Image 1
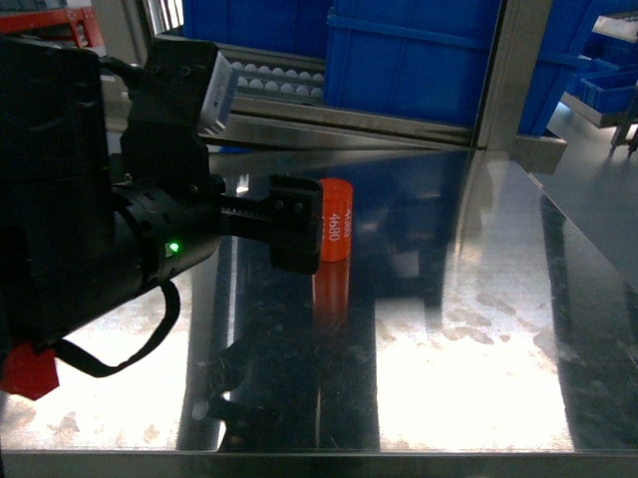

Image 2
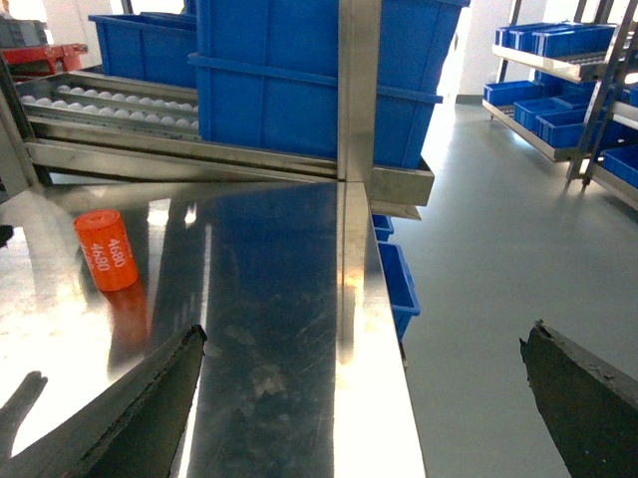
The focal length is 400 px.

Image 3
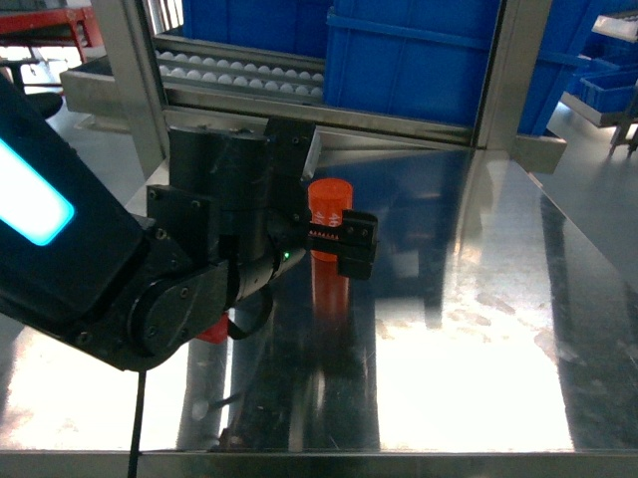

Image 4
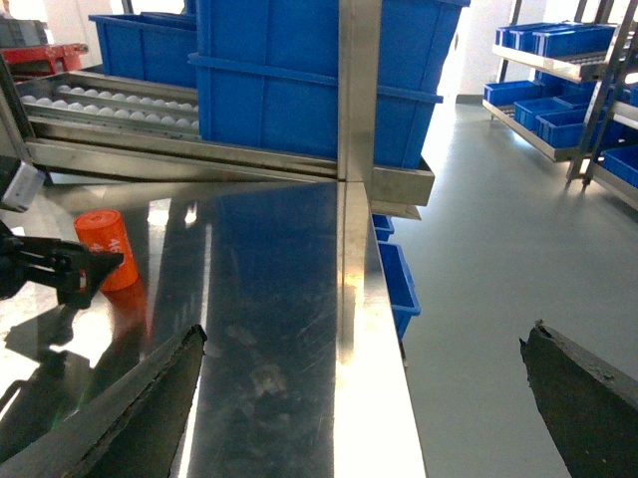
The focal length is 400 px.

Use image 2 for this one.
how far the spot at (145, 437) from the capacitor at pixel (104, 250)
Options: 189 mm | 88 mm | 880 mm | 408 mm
408 mm
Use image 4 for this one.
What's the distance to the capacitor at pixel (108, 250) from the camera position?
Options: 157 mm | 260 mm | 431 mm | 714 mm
431 mm
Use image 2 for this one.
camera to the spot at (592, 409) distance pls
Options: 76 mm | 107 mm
76 mm
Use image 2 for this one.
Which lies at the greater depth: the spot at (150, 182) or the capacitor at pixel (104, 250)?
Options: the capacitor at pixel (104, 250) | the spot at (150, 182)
the spot at (150, 182)
